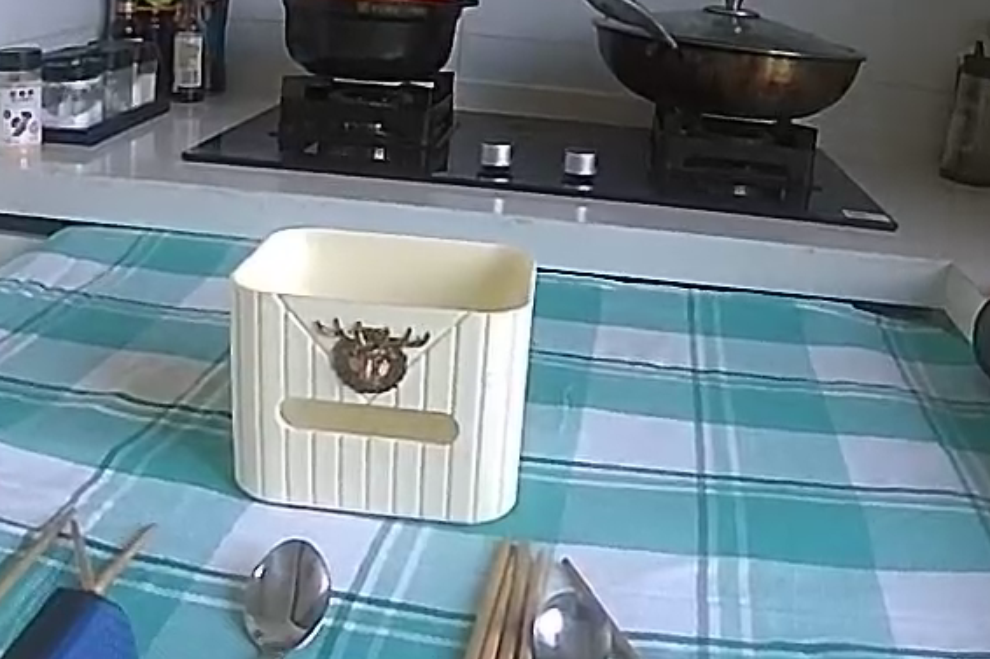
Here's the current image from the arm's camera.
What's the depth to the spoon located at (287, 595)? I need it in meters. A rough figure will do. About 0.46m.
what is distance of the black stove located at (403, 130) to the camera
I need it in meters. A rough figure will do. About 1.19m.
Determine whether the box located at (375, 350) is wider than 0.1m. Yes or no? Yes.
